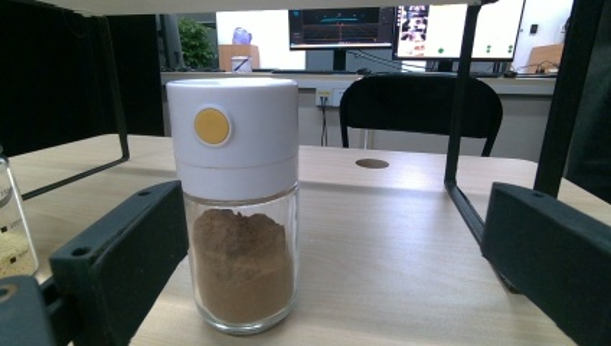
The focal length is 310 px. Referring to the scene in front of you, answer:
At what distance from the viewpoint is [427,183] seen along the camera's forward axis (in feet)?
1.29

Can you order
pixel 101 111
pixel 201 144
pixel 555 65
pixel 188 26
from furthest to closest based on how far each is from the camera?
pixel 188 26, pixel 555 65, pixel 101 111, pixel 201 144

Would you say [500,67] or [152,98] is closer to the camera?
[152,98]

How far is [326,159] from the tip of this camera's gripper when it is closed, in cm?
38.0

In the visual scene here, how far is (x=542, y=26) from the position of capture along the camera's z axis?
3.76m

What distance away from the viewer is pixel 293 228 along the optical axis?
161mm

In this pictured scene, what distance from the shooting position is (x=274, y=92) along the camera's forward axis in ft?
0.42

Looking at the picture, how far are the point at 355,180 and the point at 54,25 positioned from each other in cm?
158.3

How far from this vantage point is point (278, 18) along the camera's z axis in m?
4.36

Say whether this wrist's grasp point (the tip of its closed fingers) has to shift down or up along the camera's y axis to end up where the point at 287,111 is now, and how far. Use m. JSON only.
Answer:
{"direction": "up", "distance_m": 0.033}

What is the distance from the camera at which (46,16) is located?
1290 millimetres

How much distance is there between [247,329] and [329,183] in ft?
0.80

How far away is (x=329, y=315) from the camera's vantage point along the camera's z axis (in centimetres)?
18.2

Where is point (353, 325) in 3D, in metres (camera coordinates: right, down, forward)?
(0.028, 0.086, 0.175)

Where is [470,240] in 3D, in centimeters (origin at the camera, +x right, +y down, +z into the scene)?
(14.0, 5.8, 26.3)

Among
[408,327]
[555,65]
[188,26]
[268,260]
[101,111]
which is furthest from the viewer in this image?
[188,26]

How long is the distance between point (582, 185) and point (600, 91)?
325 millimetres

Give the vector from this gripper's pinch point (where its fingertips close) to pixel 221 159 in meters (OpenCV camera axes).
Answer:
(-0.043, -0.012, 0.016)

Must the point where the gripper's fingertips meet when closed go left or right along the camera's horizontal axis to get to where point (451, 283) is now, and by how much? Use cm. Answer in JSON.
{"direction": "right", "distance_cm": 9.0}

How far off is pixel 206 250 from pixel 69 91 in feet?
5.41

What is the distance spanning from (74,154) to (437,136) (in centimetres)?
136.8

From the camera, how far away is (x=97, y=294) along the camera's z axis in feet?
0.18

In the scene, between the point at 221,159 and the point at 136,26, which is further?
the point at 136,26

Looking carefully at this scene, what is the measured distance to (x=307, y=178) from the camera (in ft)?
1.34

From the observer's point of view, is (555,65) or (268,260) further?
(555,65)

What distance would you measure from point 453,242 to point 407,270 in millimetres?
62

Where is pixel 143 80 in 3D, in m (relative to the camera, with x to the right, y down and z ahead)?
(-0.697, -0.397, 1.345)
